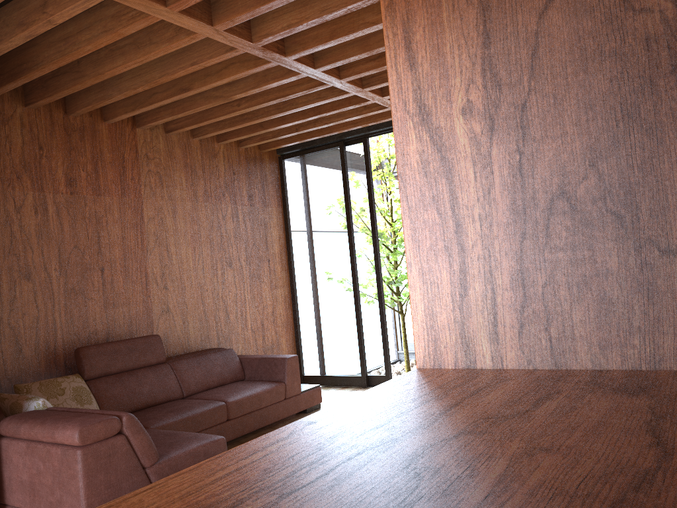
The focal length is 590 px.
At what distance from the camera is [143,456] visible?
2.55 m

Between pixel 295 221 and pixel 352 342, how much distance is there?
4.31ft

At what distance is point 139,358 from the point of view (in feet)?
12.9

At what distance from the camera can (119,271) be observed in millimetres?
4162

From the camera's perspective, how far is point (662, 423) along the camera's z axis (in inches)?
18.5

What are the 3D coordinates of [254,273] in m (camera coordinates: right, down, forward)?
(-0.85, 0.15, 5.36)

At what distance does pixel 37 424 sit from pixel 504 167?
7.96 feet

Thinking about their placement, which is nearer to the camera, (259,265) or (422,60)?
(422,60)

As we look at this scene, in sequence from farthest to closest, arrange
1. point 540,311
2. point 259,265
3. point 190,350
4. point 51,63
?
point 259,265
point 190,350
point 51,63
point 540,311

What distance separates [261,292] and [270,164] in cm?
126

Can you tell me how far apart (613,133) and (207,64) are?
2.96 m

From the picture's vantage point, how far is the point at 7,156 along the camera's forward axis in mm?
3578

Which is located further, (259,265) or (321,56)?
(259,265)

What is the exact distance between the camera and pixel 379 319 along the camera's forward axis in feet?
17.5

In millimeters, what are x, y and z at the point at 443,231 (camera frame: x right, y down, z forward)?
(131, -36, 808)

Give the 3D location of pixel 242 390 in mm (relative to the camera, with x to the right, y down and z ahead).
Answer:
(-737, 927, 4082)

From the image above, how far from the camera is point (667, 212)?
26.0 inches

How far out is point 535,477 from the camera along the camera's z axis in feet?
1.25

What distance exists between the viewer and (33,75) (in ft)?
10.5

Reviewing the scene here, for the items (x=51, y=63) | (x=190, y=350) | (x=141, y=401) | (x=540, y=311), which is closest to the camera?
(x=540, y=311)

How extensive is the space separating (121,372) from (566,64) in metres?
3.69

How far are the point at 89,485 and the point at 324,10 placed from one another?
232 centimetres

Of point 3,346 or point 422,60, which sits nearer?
point 422,60
